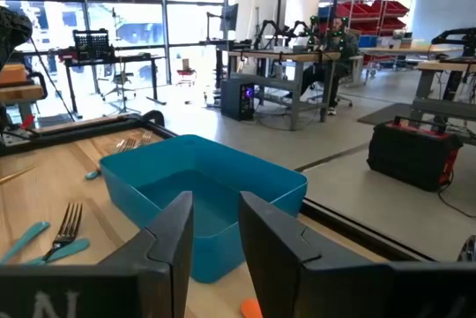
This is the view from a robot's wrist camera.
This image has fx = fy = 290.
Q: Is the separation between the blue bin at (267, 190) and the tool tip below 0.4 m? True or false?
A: True.
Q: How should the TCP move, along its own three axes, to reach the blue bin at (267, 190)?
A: Right by 0.093 m, then down by 0.134 m, then forward by 0.279 m.
